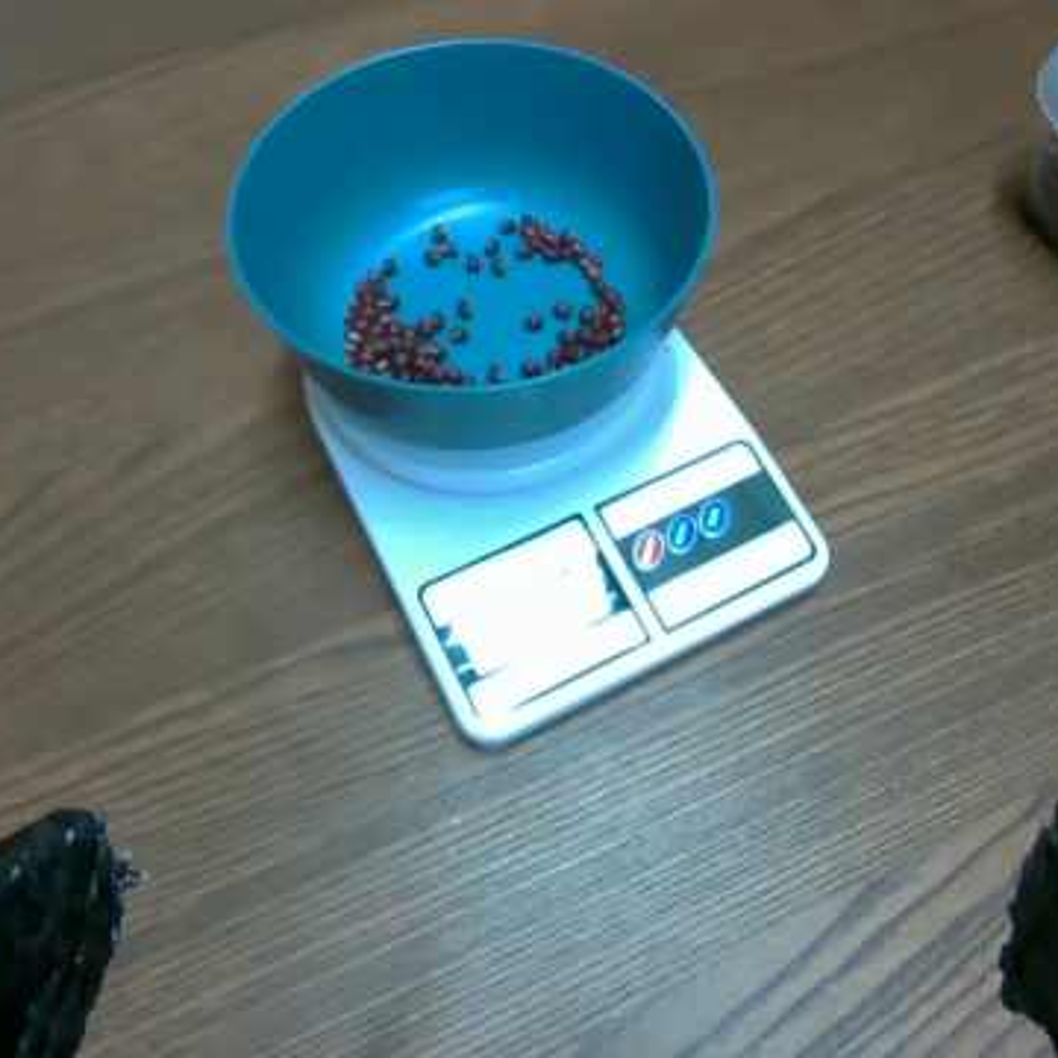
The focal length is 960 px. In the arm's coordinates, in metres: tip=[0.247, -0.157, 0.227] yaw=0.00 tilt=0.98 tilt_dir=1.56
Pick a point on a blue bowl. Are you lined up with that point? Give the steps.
Blue bowl: pixel (465, 133)
Spot straight below the gripper: (564, 1015)
Gap right in the image ≈ -0.046 m
Gap up in the image ≈ 0.317 m
Image right, in the arm's axes = (cos(yaw), sin(yaw)) = (cos(0.00), sin(0.00)) = (1.000, 0.000)
Image up, in the arm's axes = (-sin(yaw), cos(yaw)) = (0.000, 1.000)
Move = gap right × image right + gap up × image up = -0.046 × (1.000, 0.000) + 0.317 × (0.000, 1.000) = (-0.046, 0.317) m
New position = tip + move = (0.247, -0.157) + (-0.046, 0.317) = (0.201, 0.160) m
Distance to move = √((-0.046)² + 0.317²) = 0.320 m
Lined up (within 0.02 m)? 0.320 ≥ 0.02, so no
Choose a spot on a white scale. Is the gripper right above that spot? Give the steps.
White scale: pixel (589, 545)
Spot straight below the gripper: (564, 1015)
Gap right in the image ≈ 0.006 m
Gap up in the image ≈ 0.156 m
Image right, in the arm's axes = (cos(yaw), sin(yaw)) = (cos(0.00), sin(0.00)) = (1.000, 0.000)
Image up, in the arm's axes = (-sin(yaw), cos(yaw)) = (0.000, 1.000)
Move = gap right × image right + gap up × image up = 0.006 × (1.000, 0.000) + 0.156 × (0.000, 1.000) = (0.006, 0.156) m
New position = tip + move = (0.247, -0.157) + (0.006, 0.156) = (0.253, -0.001) m
Distance to move = √(0.006² + 0.156²) = 0.156 m
Lined up (within 0.02 m)? 0.156 ≥ 0.02, so no
